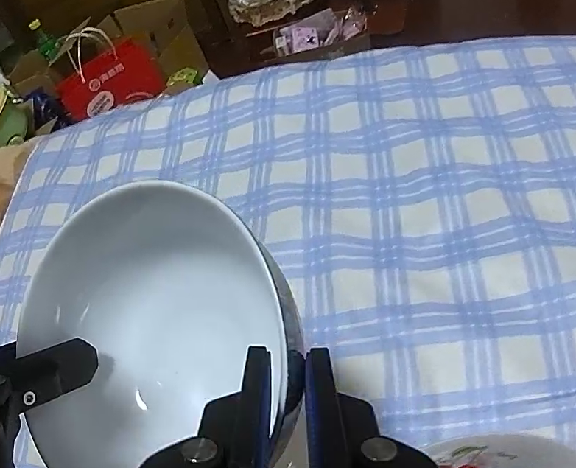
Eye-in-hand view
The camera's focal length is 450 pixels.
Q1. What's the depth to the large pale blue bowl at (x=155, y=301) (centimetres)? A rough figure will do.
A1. 18 centimetres

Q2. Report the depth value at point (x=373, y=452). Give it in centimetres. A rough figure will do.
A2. 8 centimetres

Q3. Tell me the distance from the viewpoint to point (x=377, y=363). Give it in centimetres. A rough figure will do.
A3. 26 centimetres

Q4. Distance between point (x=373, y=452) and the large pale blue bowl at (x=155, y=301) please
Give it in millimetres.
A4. 122 millimetres

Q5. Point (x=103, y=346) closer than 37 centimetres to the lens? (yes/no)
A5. yes

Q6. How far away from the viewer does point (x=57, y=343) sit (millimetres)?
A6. 157 millimetres

